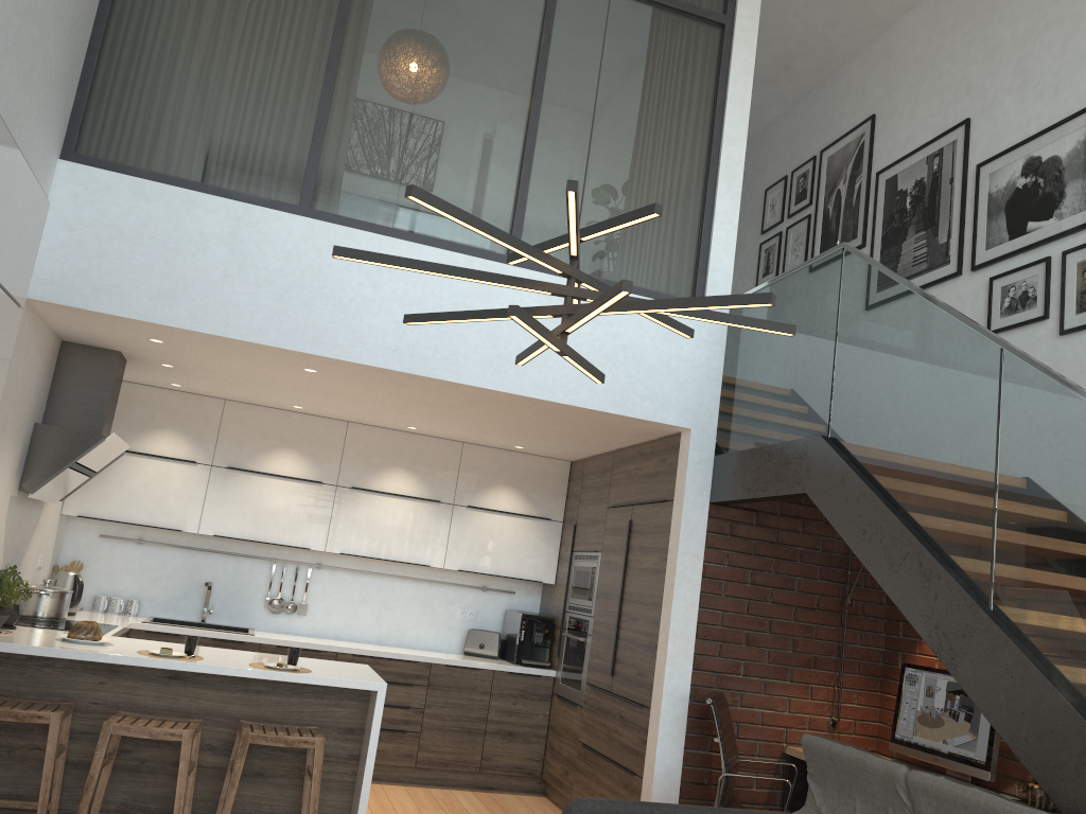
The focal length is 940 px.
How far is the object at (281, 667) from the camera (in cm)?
460.6
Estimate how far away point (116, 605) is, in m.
6.365
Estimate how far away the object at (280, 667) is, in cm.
464.5
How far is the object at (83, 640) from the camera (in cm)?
459.2
